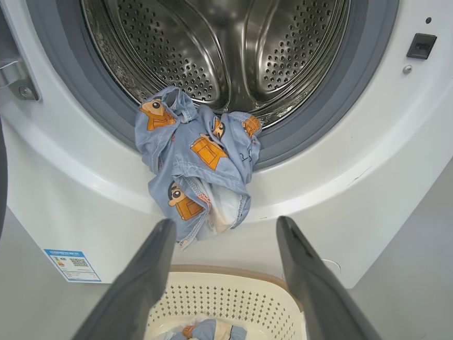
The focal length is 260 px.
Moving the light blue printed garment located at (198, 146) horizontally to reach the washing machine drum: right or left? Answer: right
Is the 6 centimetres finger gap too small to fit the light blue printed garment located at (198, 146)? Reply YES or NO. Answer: YES
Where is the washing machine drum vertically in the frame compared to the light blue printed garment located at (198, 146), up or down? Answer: up
